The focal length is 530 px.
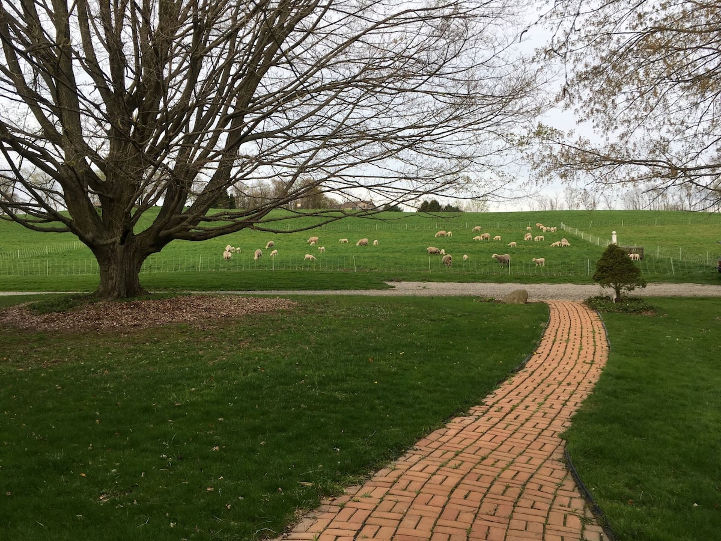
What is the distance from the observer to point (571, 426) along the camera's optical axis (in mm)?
6273

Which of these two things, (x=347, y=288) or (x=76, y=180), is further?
(x=347, y=288)

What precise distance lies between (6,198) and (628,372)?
1298 centimetres

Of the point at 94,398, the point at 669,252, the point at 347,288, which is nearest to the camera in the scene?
the point at 94,398

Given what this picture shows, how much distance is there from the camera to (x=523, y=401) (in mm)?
7332

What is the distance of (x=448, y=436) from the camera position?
19.3 ft

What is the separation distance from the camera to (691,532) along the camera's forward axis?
3846mm

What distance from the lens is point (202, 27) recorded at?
30.6ft

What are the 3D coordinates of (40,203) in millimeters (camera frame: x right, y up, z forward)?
(-7236, 1515, 11984)

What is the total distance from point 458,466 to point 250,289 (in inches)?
747

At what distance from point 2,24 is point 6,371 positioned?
242 inches

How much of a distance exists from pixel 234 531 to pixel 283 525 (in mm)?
346

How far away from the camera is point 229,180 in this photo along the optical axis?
10.8 m

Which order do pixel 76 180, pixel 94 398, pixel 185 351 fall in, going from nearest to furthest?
pixel 94 398, pixel 185 351, pixel 76 180

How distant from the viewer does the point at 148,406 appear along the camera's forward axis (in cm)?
630

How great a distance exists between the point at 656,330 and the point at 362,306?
7658 millimetres

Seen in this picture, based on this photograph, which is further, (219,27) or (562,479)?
(219,27)

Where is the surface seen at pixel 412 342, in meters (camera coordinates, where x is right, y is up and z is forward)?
(1.03, -1.43, 10.55)

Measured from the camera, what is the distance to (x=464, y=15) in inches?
387

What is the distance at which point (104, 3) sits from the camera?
409 inches

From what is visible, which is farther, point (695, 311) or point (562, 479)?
point (695, 311)

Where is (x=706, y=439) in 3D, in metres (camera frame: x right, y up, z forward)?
(3.78, -1.84, 5.78)

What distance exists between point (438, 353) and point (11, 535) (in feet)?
23.8
